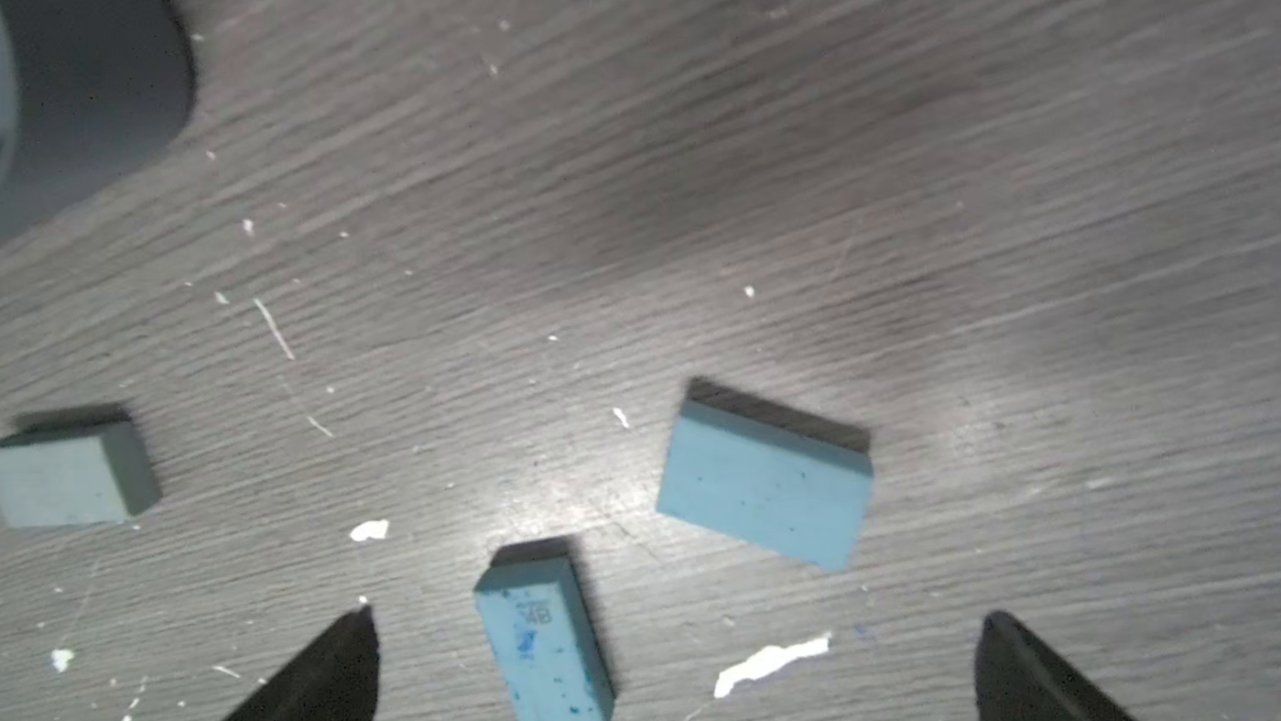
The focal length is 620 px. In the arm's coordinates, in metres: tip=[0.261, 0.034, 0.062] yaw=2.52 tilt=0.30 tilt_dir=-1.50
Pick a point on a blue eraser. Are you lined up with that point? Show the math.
Blue eraser: pixel (769, 486)
Going straight down, the gripper lands at: (734, 482)
Offset right in the image ≈ 0.008 m
Offset up in the image ≈ 0.001 m
Image right, in the arm's axes = (cos(yaw), sin(yaw)) = (cos(2.52), sin(2.52)) = (-0.813, 0.582)
Image up, in the arm's axes = (-sin(yaw), cos(yaw)) = (-0.582, -0.813)
Move = offset right * image right + offset up * image up = 0.008 * (-0.813, 0.582) + 0.001 * (-0.582, -0.813) = (-0.007, 0.004) m
Goal = tip + move = (0.261, 0.034) + (-0.007, 0.004) = (0.254, 0.038) m
Length of the move = sqrt((-0.007)^2 + 0.004^2) = 0.008 m
Lined up (within 0.02 m)? 0.008 < 0.02, so yes
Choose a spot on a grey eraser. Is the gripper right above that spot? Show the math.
Grey eraser: pixel (68, 478)
Going straight down, the gripper lands at: (734, 482)
Offset right in the image ≈ -0.192 m
Offset up in the image ≈ -0.020 m
Image right, in the arm's axes = (cos(yaw), sin(yaw)) = (cos(2.52), sin(2.52)) = (-0.813, 0.582)
Image up, in the arm's axes = (-sin(yaw), cos(yaw)) = (-0.582, -0.813)
Move = offset right * image right + offset up * image up = -0.192 * (-0.813, 0.582) + (-0.020) * (-0.582, -0.813) = (0.168, -0.095) m
Goal = tip + move = (0.261, 0.034) + (0.168, -0.095) = (0.429, -0.061) m
Length of the move = sqrt(0.168^2 + (-0.095)^2) = 0.193 m
Lined up (within 0.02 m)? 0.193 >= 0.02, so no
